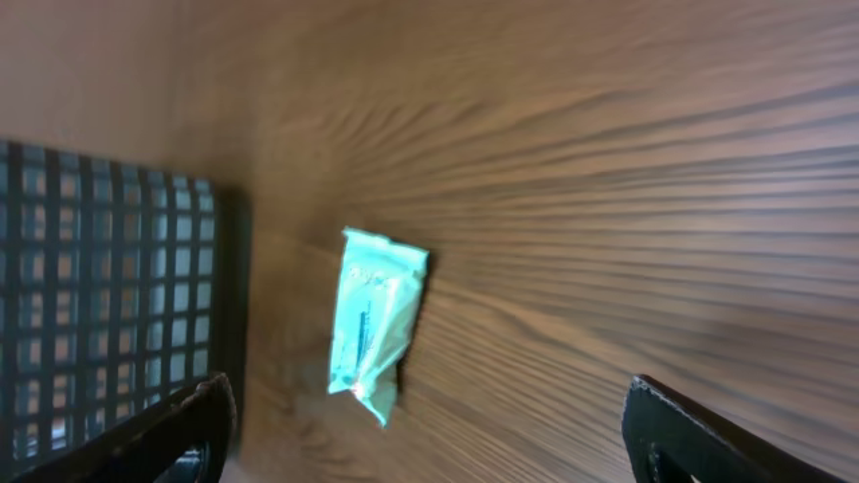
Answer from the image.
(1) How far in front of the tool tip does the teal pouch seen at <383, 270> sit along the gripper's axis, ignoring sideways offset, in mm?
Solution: 193 millimetres.
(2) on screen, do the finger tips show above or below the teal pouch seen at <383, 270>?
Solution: Below.
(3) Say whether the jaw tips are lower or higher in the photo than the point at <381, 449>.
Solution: Higher.
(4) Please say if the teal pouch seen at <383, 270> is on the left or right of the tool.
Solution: Left.
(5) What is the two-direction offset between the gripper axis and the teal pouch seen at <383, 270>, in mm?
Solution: 30 millimetres left / 73 millimetres down.
